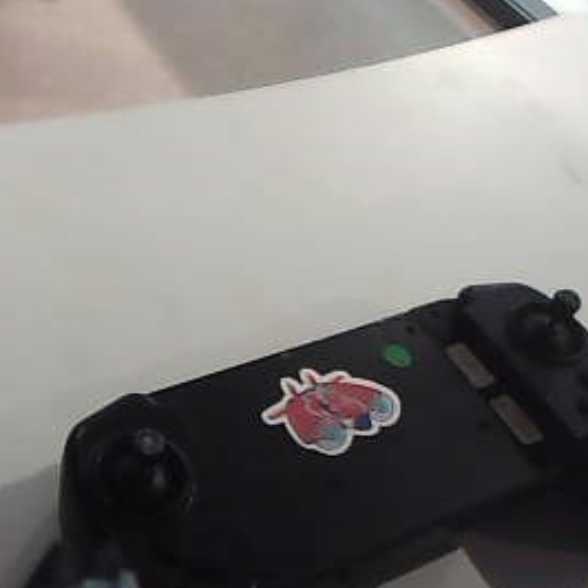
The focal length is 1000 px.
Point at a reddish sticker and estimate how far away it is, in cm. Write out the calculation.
Position in the image: (330, 410)
Edge pixels: (283, 395), (382, 428)
Apparent span = √((382 - 283)² + (428 - 395)²) = 104 px
True span ≈ 3.6 cm
Depth = focal length × true span / apparent span = 1000 × 3.6 / 104 = 34.6 cm
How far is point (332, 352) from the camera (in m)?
0.372
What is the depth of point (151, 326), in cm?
40.4
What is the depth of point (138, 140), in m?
0.489
